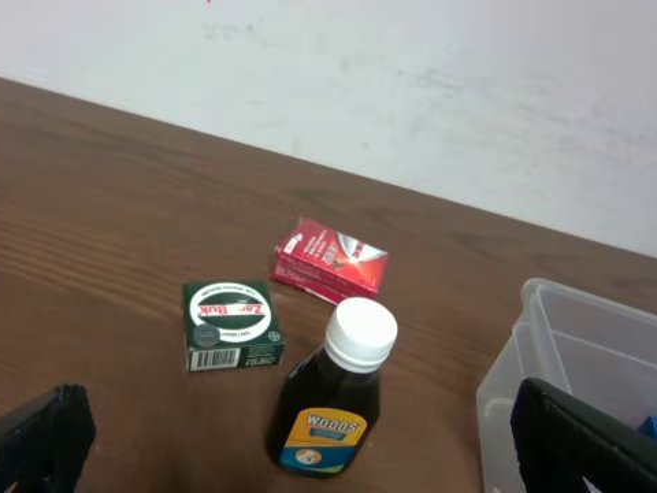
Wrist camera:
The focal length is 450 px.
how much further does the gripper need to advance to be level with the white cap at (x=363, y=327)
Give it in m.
The white cap at (x=363, y=327) is 0.089 m ahead.
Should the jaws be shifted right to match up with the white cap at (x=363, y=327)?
Yes
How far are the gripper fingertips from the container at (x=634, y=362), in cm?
That's about 32.8 cm.
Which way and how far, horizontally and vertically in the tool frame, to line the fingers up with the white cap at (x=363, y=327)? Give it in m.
To line the gripper up with the white cap at (x=363, y=327) in its own frame, it should move 0.032 m right and 0.045 m down.
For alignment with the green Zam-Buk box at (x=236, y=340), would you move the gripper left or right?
left
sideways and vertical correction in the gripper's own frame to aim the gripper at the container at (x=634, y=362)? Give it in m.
The sideways and vertical offset from the gripper's axis to the container at (x=634, y=362) is 0.242 m right and 0.137 m down.
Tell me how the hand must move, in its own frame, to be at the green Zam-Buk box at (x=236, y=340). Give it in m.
You'd move 0.036 m left, 0.107 m down and 0.160 m forward.
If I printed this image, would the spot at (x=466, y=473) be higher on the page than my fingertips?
No.
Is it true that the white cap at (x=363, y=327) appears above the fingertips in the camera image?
Yes.
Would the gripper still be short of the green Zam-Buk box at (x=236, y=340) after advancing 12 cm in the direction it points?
Yes
